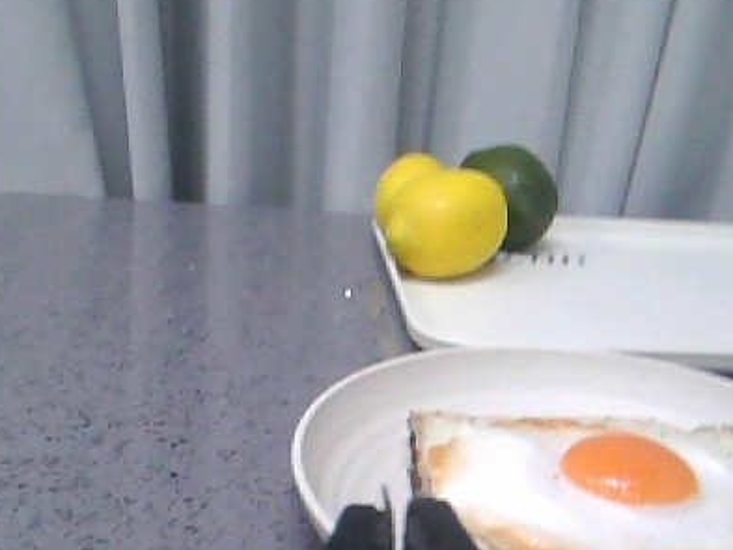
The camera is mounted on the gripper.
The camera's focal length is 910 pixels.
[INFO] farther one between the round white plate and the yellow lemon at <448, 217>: the yellow lemon
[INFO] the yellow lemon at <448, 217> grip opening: 3 inches
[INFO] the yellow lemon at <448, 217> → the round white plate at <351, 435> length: 9 inches
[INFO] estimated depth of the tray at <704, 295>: 23 inches
